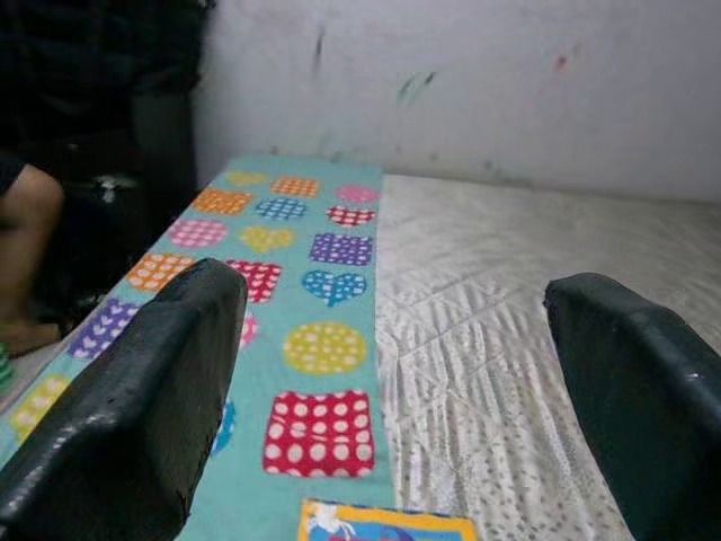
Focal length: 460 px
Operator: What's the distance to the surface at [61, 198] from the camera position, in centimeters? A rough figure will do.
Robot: 101
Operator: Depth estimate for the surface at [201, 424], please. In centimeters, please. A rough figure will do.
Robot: 8
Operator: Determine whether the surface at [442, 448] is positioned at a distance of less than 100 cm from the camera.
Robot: Yes.
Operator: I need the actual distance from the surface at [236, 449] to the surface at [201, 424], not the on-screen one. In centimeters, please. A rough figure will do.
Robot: 50
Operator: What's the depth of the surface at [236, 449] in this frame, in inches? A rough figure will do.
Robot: 21
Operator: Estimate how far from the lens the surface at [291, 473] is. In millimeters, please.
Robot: 501
